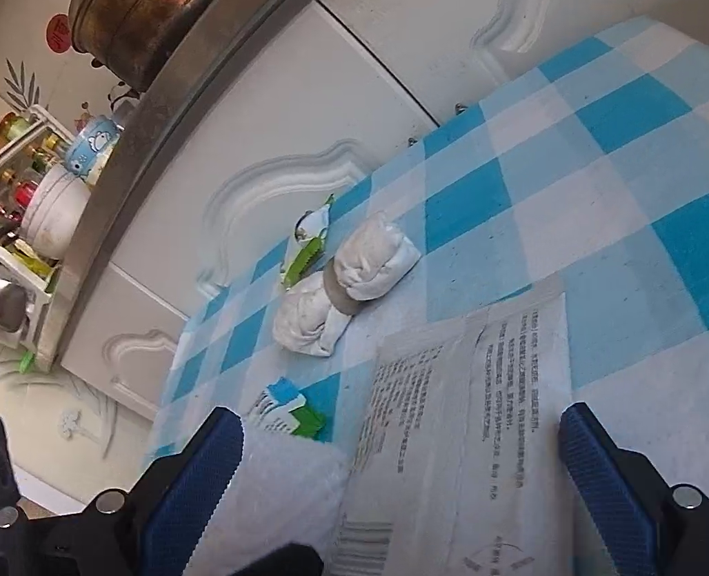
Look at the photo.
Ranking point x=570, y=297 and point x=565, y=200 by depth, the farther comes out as point x=565, y=200.
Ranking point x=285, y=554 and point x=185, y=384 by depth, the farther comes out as point x=185, y=384.
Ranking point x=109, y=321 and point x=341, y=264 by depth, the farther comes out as point x=109, y=321.
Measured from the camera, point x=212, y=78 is 32.3 centimeters away.
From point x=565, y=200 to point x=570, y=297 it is 5.8 centimeters.
